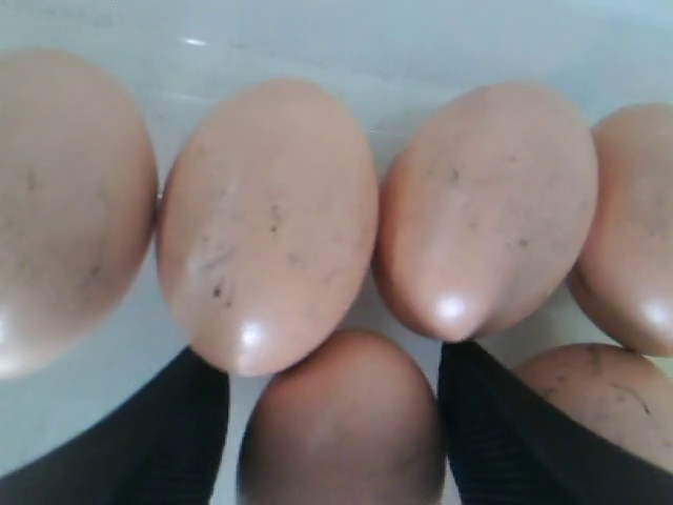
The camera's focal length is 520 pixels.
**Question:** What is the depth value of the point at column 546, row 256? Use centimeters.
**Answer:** 9.6

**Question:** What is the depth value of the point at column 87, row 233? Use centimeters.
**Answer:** 7.9

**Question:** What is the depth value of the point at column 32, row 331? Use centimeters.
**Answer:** 7.7

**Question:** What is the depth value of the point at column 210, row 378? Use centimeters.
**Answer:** 9.6

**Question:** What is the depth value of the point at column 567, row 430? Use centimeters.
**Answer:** 7.9

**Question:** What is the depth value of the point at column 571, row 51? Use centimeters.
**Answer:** 14.6

